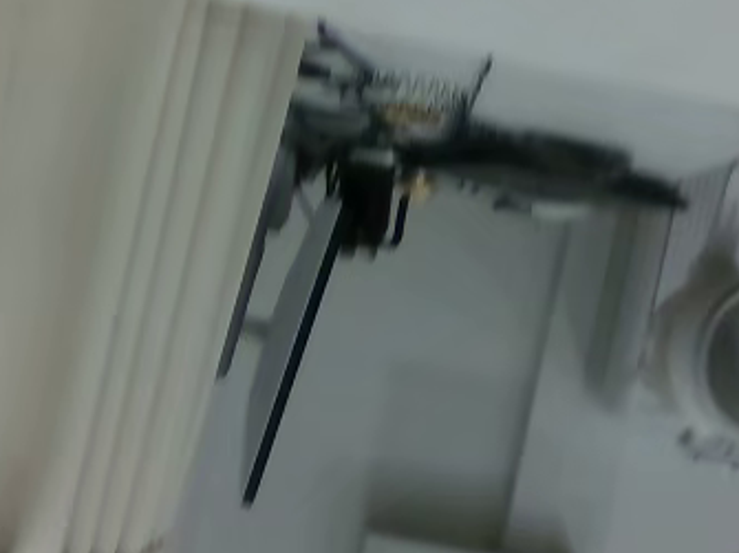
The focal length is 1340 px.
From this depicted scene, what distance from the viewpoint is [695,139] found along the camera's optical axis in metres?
1.23

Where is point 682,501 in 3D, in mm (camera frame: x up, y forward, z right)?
(-432, 2586, 599)

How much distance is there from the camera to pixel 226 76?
0.73m

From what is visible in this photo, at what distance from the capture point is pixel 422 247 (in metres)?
2.51

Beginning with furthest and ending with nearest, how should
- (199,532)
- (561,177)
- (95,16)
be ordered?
(199,532) → (561,177) → (95,16)

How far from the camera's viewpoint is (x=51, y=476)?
0.70 m

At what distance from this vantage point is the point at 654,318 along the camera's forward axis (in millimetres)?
2348

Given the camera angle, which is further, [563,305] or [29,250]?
[563,305]

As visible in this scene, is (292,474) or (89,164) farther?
(292,474)

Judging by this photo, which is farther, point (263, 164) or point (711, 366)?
point (711, 366)

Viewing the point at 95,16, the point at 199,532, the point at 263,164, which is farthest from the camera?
the point at 199,532

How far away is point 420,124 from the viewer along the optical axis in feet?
4.71

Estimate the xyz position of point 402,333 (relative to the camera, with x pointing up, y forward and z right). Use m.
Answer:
(-0.108, 2.519, 0.062)

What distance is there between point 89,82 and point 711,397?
1.61 meters

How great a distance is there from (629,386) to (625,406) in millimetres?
39

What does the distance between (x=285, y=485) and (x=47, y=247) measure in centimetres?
186.7

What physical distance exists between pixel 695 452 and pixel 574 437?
0.773 ft

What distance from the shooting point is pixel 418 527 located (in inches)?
100.12

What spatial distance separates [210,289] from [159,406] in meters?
0.07

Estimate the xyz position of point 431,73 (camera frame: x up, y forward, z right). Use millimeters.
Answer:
(177, 1172, 54)

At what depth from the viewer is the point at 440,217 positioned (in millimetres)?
2505

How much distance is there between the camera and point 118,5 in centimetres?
67.9

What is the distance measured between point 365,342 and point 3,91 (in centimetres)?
186.2
